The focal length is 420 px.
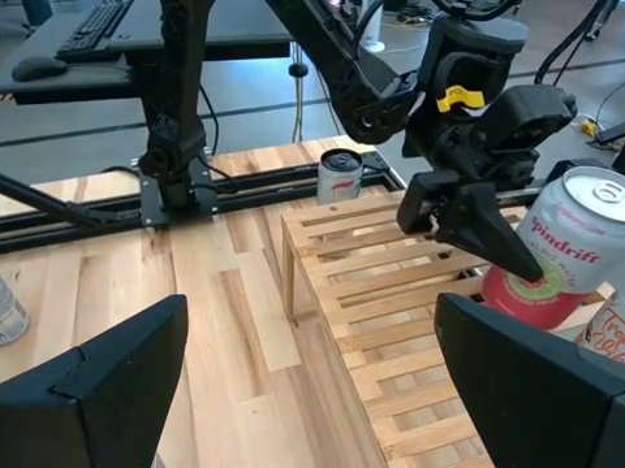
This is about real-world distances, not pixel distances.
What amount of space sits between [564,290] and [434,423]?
0.423 ft

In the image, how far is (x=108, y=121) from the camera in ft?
8.640

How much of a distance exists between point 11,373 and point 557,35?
15.462ft

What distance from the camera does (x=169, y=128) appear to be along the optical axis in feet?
1.876

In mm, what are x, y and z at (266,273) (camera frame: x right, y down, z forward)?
(-68, 58, 606)

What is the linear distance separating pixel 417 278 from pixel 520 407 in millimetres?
311

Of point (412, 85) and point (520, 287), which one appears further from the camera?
point (412, 85)

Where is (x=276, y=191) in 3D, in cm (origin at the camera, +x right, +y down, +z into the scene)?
(-6.4, -7.3, 73.0)

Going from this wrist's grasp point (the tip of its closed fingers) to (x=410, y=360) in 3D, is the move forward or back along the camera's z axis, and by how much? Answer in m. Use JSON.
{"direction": "forward", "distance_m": 0.214}

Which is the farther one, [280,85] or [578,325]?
[280,85]

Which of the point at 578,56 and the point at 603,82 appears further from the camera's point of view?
the point at 578,56

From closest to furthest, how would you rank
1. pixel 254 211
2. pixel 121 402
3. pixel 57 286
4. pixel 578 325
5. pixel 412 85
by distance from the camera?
pixel 121 402 → pixel 578 325 → pixel 412 85 → pixel 57 286 → pixel 254 211

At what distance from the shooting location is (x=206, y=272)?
603 mm

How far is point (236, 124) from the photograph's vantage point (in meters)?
2.630

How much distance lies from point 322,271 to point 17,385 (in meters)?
0.336

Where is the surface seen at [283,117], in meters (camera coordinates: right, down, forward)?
(-0.194, -0.749, 2.696)

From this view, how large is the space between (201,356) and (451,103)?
389 millimetres

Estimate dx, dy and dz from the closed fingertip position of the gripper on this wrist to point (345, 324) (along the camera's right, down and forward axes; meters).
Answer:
(0.026, 0.054, 0.236)

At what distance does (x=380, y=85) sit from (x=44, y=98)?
0.896 m

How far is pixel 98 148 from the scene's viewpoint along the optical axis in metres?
2.371

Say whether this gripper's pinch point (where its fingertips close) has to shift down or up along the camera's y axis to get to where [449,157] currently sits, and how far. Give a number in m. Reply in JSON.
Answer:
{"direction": "up", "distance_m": 0.086}

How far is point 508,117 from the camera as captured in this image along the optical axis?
336mm

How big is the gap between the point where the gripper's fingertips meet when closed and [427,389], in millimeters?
232

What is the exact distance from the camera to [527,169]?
363mm

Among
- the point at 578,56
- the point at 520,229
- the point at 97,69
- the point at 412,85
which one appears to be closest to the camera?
the point at 520,229

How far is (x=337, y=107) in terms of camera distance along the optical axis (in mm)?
432

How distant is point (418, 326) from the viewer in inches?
13.63
